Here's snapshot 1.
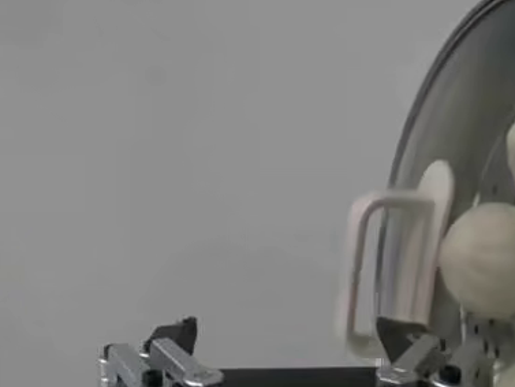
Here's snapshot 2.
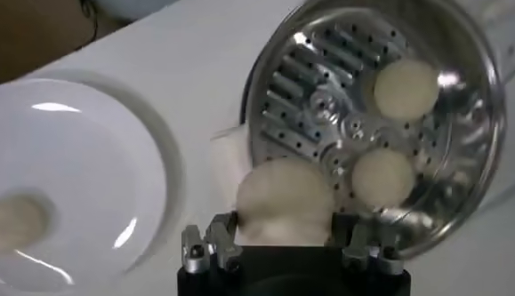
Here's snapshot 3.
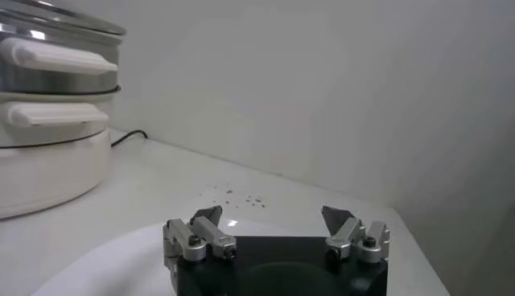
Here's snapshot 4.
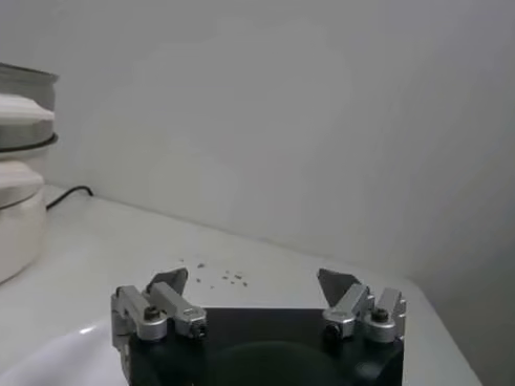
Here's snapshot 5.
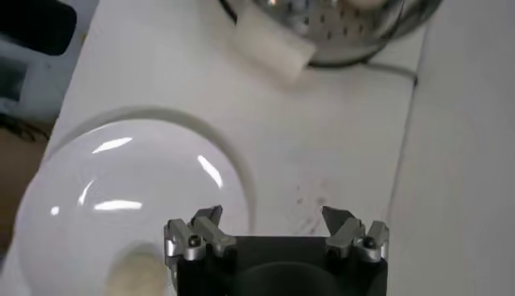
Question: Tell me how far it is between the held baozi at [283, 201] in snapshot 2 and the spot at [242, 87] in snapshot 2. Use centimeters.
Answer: about 31.1cm

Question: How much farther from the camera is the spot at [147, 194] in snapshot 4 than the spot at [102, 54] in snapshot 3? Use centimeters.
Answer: 32.6cm

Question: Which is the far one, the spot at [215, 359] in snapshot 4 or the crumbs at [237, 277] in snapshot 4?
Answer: the crumbs at [237, 277] in snapshot 4

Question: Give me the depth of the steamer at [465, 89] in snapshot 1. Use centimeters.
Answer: about 29.4cm

